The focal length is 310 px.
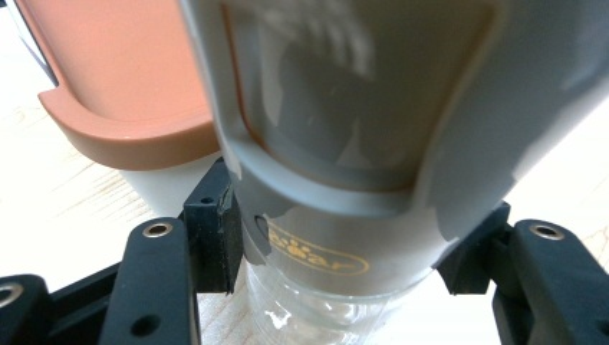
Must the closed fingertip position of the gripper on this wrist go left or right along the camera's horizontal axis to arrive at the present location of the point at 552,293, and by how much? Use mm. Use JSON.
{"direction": "right", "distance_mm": 34}

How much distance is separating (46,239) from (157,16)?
5.15 inches

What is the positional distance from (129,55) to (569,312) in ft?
0.458

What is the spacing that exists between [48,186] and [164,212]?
129 mm

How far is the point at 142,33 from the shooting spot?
121 millimetres

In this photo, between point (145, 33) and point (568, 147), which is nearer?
point (145, 33)

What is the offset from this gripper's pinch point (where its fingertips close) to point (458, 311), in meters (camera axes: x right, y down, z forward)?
(0.064, 0.064, 0.037)

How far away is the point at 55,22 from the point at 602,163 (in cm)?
31.2

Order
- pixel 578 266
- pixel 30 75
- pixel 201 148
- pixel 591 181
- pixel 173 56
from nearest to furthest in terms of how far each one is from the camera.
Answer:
pixel 578 266, pixel 201 148, pixel 173 56, pixel 591 181, pixel 30 75

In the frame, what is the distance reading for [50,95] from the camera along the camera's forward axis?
85mm

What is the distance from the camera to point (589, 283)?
0.183ft

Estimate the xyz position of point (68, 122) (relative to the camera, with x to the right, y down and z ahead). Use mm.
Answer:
(-61, -13, 80)

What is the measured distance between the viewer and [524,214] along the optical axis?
18.0 centimetres

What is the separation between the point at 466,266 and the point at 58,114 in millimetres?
114

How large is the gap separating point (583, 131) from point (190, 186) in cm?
27.0

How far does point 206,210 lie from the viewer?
7.5 centimetres

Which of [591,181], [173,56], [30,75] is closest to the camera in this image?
[173,56]

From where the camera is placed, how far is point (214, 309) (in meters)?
0.146

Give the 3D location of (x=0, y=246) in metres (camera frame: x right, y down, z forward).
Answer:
(-0.159, 0.038, 0.162)

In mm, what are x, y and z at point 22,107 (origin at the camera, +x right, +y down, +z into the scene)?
(-204, -47, 224)

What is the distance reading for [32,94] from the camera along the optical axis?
0.232 m

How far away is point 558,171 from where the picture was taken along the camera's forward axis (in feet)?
0.654

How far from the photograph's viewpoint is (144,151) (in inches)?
3.22

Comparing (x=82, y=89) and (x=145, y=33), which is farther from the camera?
(x=145, y=33)

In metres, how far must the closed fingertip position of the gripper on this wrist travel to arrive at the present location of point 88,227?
0.143

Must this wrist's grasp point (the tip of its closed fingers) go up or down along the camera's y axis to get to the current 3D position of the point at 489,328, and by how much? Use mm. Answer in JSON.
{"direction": "down", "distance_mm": 70}

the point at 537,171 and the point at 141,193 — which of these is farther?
the point at 537,171
